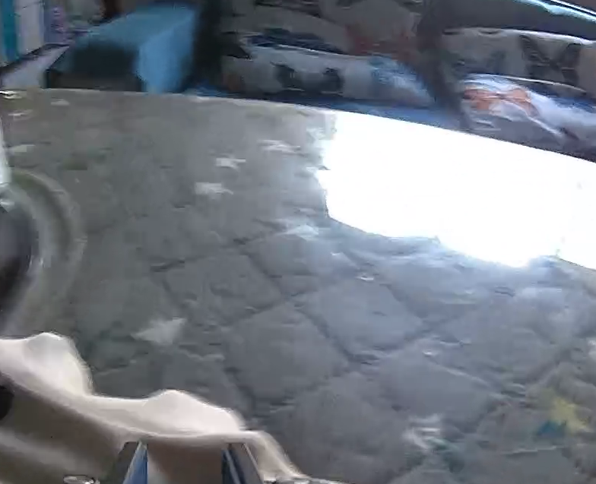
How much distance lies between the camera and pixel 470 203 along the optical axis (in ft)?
1.313

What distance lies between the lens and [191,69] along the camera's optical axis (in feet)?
5.128

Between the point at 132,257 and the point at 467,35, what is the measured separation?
1.618 meters

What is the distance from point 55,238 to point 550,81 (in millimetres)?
1689

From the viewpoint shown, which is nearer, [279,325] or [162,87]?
[279,325]

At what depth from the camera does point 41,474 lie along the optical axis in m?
0.148

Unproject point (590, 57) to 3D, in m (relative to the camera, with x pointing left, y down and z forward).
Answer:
(-0.971, -0.617, 1.600)

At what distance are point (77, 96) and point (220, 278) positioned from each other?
1.130 feet

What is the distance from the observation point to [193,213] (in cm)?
35.1

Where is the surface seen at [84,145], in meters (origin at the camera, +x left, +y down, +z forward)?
(0.169, -0.082, 0.432)

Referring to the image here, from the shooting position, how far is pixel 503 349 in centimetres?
27.2

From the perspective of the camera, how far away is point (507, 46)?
63.73 inches

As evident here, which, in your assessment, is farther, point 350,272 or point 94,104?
point 94,104

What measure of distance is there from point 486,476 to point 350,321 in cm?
10.3

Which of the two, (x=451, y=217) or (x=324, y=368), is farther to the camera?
(x=451, y=217)

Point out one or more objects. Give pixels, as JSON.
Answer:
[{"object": "garment", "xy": [125, 409]}]

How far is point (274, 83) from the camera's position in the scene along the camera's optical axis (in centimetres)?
151.4

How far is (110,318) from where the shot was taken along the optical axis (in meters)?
0.262
